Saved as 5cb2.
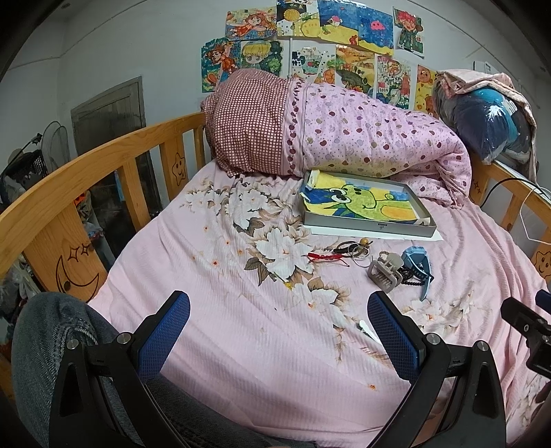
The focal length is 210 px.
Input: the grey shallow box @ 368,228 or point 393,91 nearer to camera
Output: The grey shallow box @ 368,228
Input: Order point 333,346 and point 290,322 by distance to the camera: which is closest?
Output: Point 333,346
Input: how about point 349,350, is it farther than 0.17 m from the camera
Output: Yes
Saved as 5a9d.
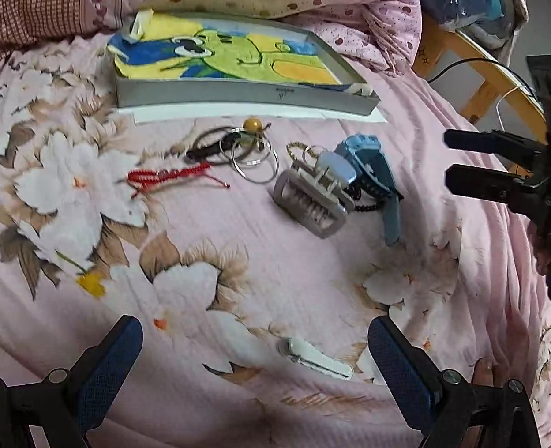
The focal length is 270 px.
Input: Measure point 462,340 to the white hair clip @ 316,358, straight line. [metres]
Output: 0.174 m
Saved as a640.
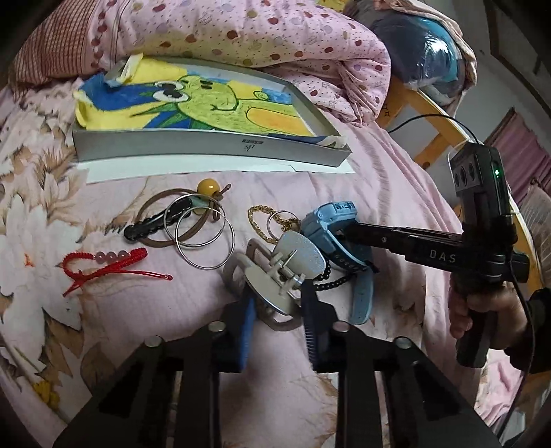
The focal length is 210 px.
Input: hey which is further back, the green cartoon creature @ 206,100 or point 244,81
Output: Point 244,81
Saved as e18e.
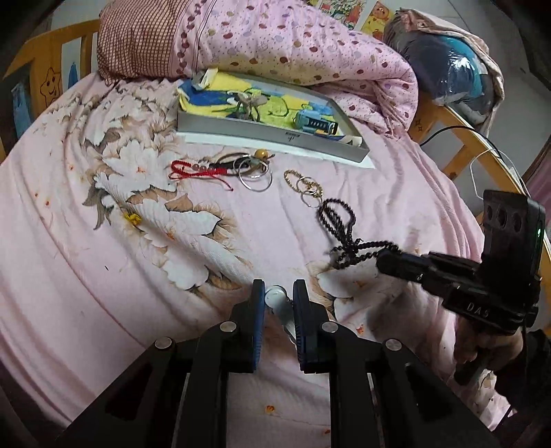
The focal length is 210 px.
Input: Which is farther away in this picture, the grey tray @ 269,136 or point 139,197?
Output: The grey tray @ 269,136
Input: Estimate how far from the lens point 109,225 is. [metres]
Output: 0.152 m
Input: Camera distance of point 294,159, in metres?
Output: 0.316 m
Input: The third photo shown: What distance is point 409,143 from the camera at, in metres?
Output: 0.503 m
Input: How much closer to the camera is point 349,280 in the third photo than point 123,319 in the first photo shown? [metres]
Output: 0.036 m
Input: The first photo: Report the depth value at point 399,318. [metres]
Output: 0.078 m
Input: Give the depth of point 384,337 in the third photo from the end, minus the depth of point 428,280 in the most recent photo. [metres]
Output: -0.032 m
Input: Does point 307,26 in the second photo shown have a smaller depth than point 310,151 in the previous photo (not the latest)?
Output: No
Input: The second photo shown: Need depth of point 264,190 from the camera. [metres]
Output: 0.222 m
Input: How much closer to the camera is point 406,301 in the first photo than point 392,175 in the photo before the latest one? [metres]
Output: 0.068 m
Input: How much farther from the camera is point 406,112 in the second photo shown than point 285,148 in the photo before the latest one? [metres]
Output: 0.193 m
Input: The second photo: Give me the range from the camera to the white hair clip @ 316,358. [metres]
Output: 0.156 m
